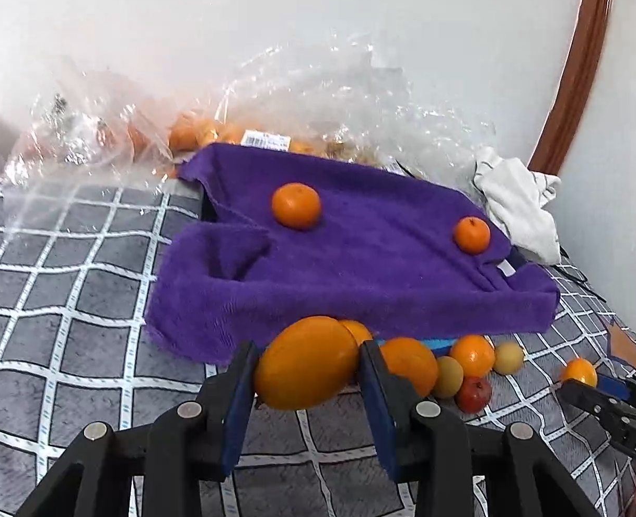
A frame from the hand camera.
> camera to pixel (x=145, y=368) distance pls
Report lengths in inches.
5.3 in
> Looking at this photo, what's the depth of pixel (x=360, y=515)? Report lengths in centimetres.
10.6 cm
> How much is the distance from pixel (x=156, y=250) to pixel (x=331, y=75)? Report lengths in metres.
0.356 m
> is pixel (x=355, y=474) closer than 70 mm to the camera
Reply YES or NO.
NO
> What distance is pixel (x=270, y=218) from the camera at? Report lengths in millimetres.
272 mm
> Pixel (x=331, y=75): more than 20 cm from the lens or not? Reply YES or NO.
YES
